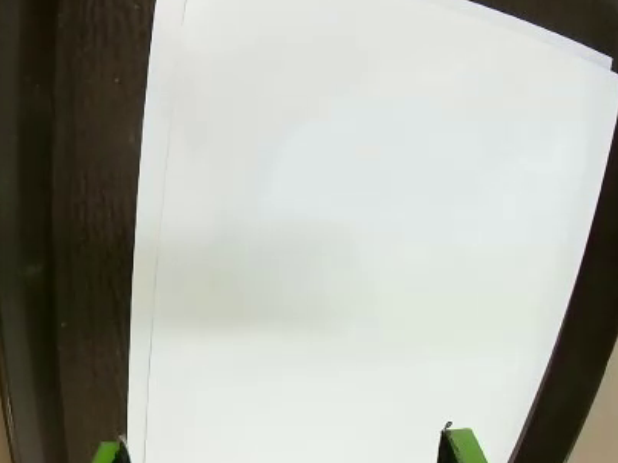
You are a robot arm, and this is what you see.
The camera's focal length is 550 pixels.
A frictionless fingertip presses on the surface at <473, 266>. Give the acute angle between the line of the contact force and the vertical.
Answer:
Around 0 degrees.
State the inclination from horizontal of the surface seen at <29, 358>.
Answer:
Around 54 degrees.
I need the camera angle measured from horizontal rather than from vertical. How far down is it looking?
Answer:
Around 63 degrees.
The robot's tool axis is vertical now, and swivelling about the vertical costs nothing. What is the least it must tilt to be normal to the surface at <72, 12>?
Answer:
Around 4 degrees.
